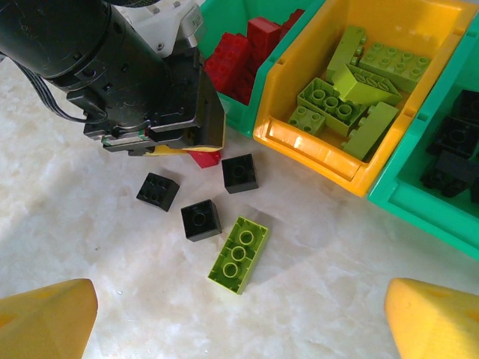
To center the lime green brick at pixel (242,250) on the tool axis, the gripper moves 0.002 m to the right and 0.105 m down.
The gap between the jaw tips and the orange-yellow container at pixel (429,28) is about 0.310 m.
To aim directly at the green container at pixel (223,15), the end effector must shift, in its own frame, up.
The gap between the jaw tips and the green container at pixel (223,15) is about 0.336 m.
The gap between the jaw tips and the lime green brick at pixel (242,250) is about 0.184 m.
